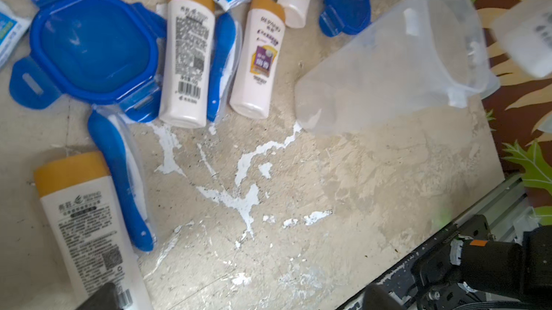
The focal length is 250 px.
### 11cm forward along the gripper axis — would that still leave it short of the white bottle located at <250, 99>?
yep

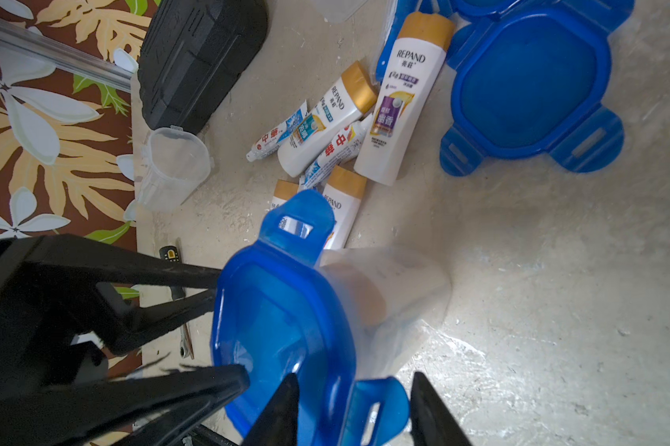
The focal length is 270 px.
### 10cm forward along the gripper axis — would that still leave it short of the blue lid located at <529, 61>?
yep

